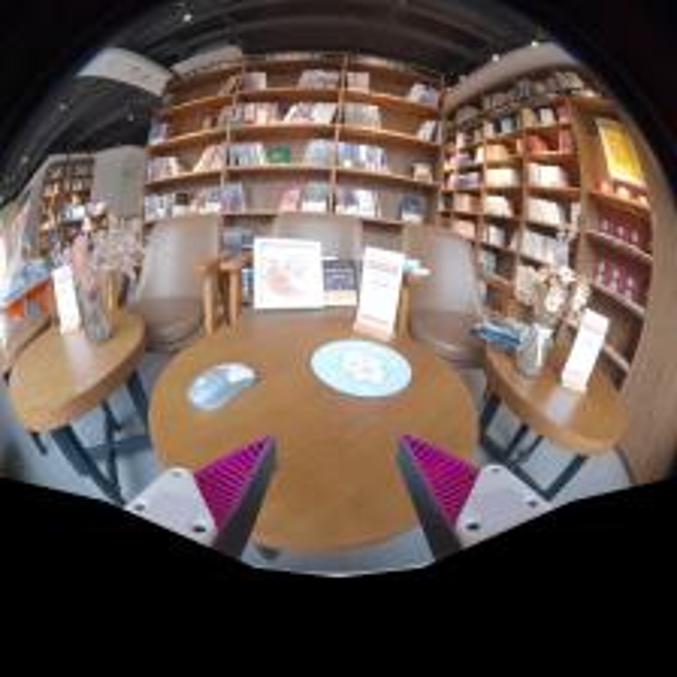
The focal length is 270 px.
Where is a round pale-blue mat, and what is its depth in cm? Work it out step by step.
Location: (361, 370)
Edges: (312, 370), (409, 370)
Size in pixels = 409 - 312 = 97 px
True size ≈ 19.6 cm
Depth = focal length · true size / size in pixels = 270 · 19.6 / 97 = 54.6 cm
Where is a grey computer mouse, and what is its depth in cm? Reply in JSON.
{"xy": [222, 385], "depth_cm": 37.8}
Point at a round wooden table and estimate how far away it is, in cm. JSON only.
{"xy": [318, 454], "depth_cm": 32.1}
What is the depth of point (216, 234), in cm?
111.4
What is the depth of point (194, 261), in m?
1.111
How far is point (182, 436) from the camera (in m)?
0.306
